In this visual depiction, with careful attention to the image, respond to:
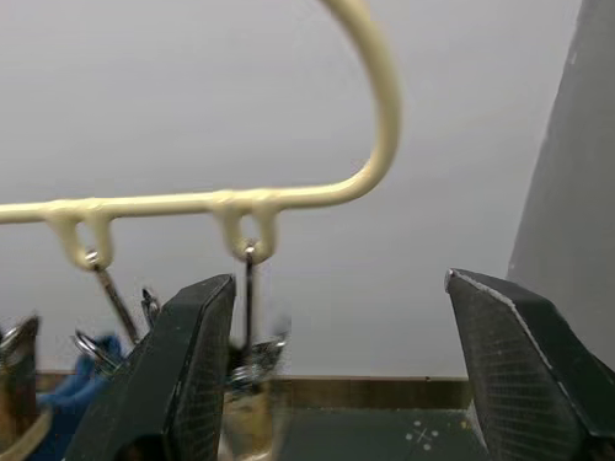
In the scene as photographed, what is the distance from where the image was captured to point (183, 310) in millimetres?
82

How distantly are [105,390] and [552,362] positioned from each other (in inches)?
2.55

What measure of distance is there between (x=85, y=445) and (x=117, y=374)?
12mm

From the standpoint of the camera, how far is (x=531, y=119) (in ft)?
2.37

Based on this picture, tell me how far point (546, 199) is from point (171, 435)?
78.8 cm

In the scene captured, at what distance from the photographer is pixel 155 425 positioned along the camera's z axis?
6.1cm

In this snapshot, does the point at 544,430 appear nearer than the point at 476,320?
Yes

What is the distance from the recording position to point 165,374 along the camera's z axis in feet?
0.22

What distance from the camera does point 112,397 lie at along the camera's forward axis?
0.07 m

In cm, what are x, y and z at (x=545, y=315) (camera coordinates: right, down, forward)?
(3.8, 1.4, 7.8)

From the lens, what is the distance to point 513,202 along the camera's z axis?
30.58 inches

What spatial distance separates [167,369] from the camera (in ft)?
0.23

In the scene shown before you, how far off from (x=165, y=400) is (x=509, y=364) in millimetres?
54

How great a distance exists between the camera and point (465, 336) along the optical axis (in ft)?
0.34

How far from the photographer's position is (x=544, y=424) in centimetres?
6.8

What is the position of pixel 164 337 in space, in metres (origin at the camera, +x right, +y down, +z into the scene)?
(-0.023, 0.017, 0.075)

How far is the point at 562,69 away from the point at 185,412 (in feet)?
2.55

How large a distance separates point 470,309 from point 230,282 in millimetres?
50

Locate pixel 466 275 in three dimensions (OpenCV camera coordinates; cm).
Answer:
(3.4, 1.0, 10.4)
